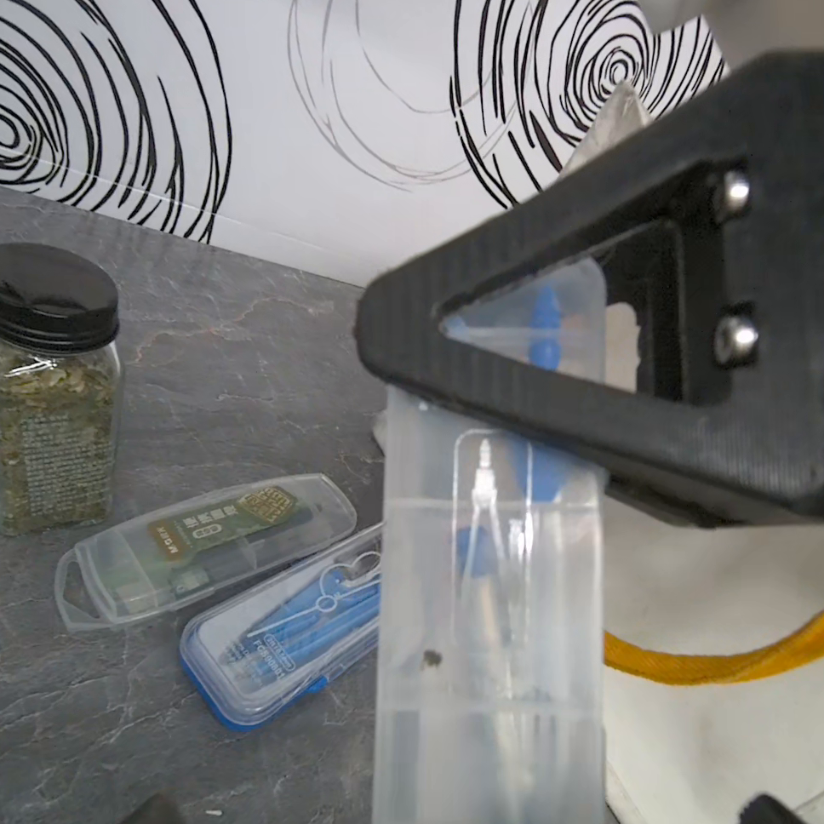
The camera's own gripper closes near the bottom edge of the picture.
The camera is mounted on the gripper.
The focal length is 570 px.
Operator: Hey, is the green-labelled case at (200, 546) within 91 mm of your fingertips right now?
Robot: no
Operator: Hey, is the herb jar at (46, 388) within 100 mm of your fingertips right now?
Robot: no
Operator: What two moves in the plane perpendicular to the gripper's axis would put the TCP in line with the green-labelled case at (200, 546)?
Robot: left: 119 mm, down: 50 mm
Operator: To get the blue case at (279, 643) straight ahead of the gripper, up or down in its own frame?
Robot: down
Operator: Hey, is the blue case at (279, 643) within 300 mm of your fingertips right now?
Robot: yes
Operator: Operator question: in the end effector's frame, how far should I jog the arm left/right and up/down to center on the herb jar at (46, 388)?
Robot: left: 147 mm, up: 27 mm
